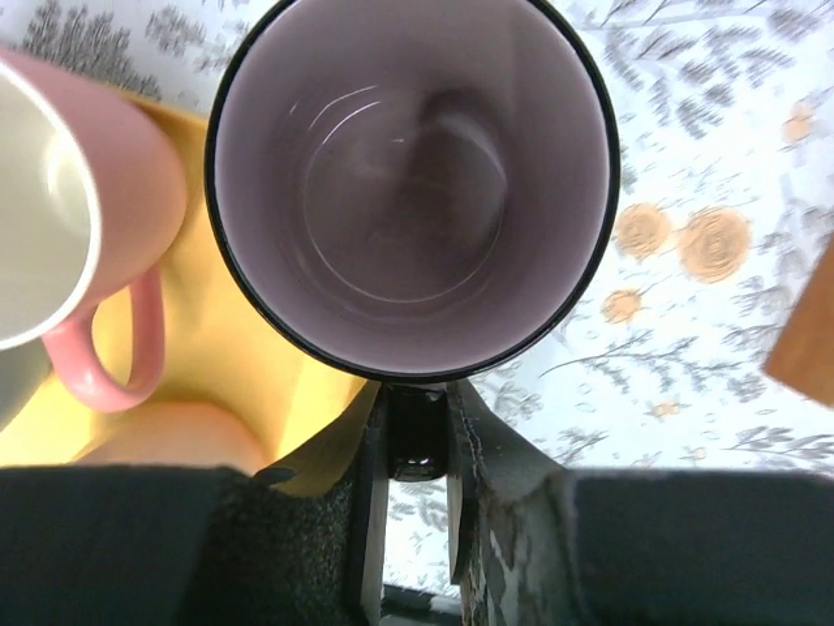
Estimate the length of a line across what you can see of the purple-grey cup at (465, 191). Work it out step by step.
Actual size ≈ 8.7 cm
Opposite edges: (206, 191), (618, 191)
Size in the image = 618 − 206 = 412 px
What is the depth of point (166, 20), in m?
0.210
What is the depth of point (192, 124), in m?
0.219
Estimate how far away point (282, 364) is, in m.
0.252
